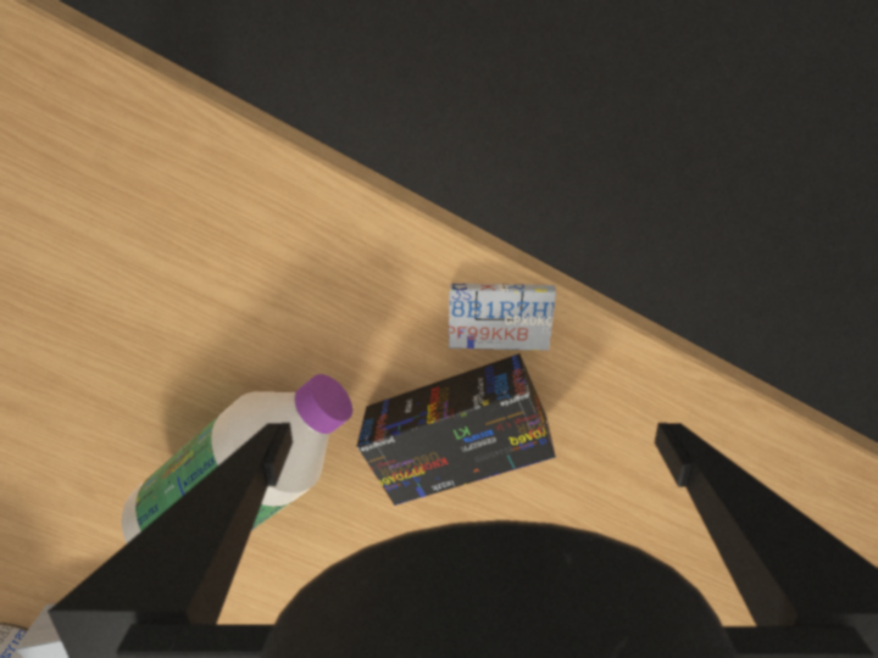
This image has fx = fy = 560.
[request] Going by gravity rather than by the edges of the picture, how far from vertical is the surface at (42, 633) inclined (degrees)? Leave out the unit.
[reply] 0
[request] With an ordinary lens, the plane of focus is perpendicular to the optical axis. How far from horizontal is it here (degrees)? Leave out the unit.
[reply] 29
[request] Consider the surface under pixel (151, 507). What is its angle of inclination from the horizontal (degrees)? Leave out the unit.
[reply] 47
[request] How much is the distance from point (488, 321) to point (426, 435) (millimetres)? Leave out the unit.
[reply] 71
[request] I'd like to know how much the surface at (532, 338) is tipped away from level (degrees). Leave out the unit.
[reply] 0
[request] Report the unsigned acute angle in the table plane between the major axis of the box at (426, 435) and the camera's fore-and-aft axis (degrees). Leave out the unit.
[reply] 64
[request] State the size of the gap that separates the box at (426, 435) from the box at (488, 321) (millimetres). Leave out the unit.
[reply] 6
